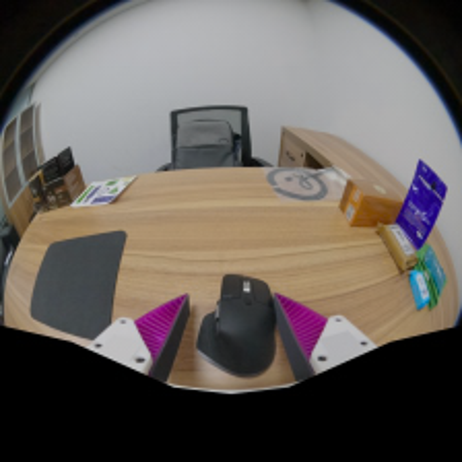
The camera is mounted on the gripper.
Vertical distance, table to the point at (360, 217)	2.4 centimetres
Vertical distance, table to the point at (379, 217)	2.8 centimetres
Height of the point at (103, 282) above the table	0.0 centimetres
